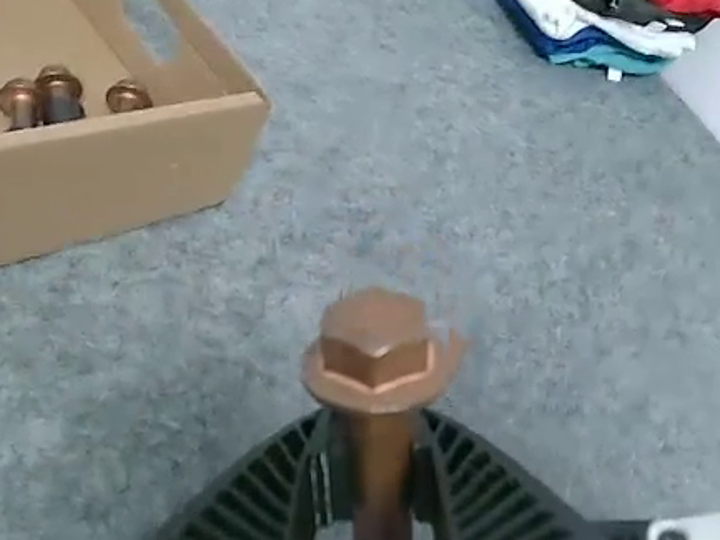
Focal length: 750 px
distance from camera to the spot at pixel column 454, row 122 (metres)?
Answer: 0.501 m
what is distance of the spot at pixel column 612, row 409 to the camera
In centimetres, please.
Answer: 39.1 cm
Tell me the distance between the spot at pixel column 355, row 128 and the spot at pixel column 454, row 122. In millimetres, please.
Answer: 84 mm
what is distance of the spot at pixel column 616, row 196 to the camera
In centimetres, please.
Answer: 52.6 cm
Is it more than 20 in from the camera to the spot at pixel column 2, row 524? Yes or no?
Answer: no
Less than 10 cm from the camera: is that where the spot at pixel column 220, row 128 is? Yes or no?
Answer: no
